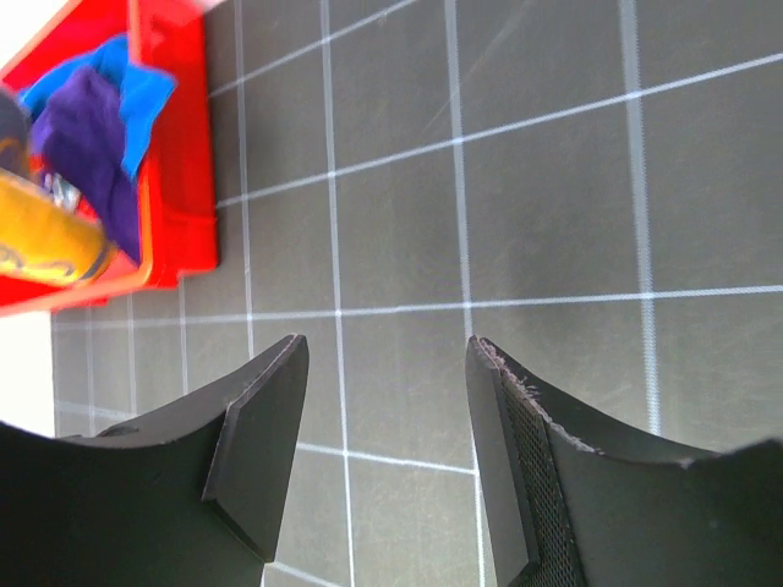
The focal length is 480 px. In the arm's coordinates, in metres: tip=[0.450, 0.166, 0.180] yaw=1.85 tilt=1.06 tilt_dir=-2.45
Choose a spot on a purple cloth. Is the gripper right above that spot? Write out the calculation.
Purple cloth: pixel (80, 129)
Where the gripper would land: (546, 336)
Offset right in the picture ≈ -0.374 m
Offset up in the picture ≈ 0.174 m
Picture right, in the arm's axes = (cos(yaw), sin(yaw)) = (cos(1.85), sin(1.85)) = (-0.276, 0.961)
Picture up, in the arm's axes = (-sin(yaw), cos(yaw)) = (-0.961, -0.276)
Move = offset right × picture right + offset up × picture up = -0.374 × (-0.276, 0.961) + 0.174 × (-0.961, -0.276) = (-0.064, -0.407) m
Target = tip + move = (0.450, 0.166) + (-0.064, -0.407) = (0.386, -0.241) m
Length of the move = √((-0.064)² + (-0.407)²) = 0.412 m
Lined up (within 0.02 m)? 0.412 ≥ 0.02, so no
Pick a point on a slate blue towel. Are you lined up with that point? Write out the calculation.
Slate blue towel: pixel (144, 88)
Where the gripper would land: (546, 336)
Offset right in the picture ≈ -0.282 m
Offset up in the picture ≈ 0.189 m
Picture right, in the arm's axes = (cos(yaw), sin(yaw)) = (cos(1.85), sin(1.85)) = (-0.276, 0.961)
Picture up, in the arm's axes = (-sin(yaw), cos(yaw)) = (-0.961, -0.276)
Move = offset right × picture right + offset up × picture up = -0.282 × (-0.276, 0.961) + 0.189 × (-0.961, -0.276) = (-0.104, -0.323) m
Target = tip + move = (0.450, 0.166) + (-0.104, -0.323) = (0.346, -0.157) m
Length of the move = √((-0.104)² + (-0.323)²) = 0.339 m
Lined up (within 0.02 m)? 0.339 ≥ 0.02, so no
